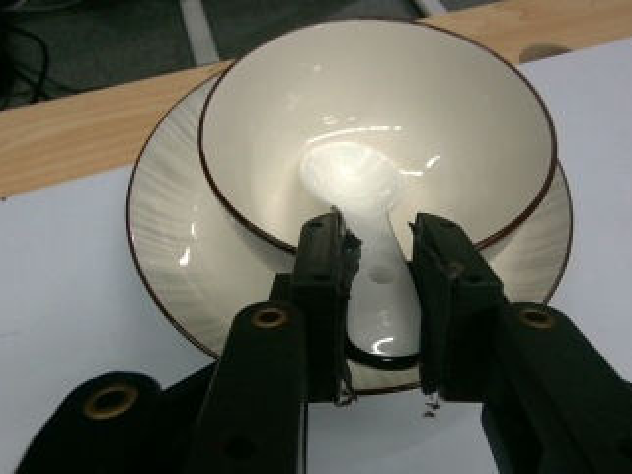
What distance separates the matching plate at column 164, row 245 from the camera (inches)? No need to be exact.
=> Maybe 7 inches.
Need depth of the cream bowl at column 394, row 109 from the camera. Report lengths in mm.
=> I'd say 183 millimeters.
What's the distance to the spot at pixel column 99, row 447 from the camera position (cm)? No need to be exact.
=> Its depth is about 5 centimeters.
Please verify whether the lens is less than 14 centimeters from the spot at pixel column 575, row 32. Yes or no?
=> no
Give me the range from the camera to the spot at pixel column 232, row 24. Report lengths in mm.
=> That's 1419 millimeters.
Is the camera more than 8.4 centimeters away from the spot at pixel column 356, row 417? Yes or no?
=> yes
